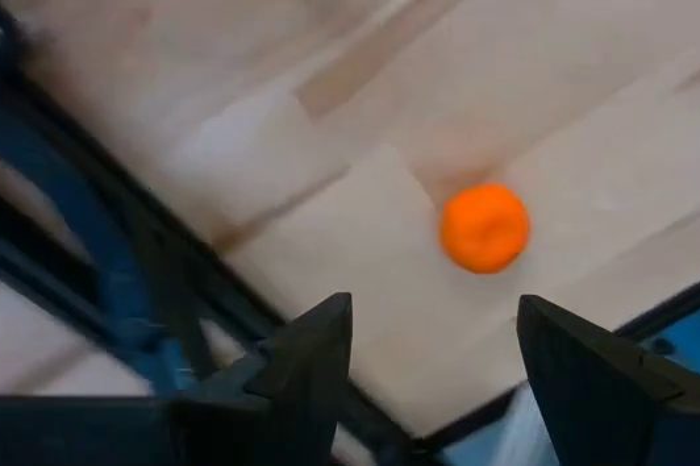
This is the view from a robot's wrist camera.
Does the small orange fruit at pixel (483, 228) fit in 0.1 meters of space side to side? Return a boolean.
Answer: True
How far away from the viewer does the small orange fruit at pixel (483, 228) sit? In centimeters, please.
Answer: 20.2 centimeters or so.
